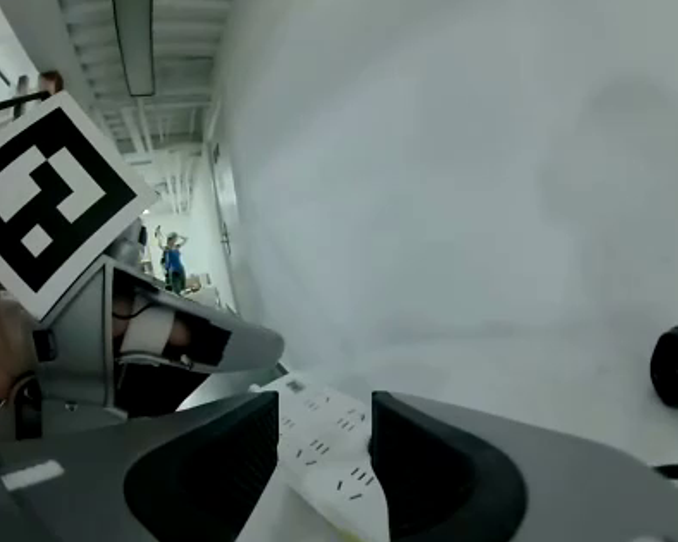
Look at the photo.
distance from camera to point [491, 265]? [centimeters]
41.5 centimeters
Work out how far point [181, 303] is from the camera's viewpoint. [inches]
4.4 inches
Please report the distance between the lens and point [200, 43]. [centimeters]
150.4 centimeters
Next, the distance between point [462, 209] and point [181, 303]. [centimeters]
46.3 centimeters
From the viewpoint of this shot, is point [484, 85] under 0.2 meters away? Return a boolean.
false
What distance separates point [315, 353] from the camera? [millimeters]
1200 millimeters
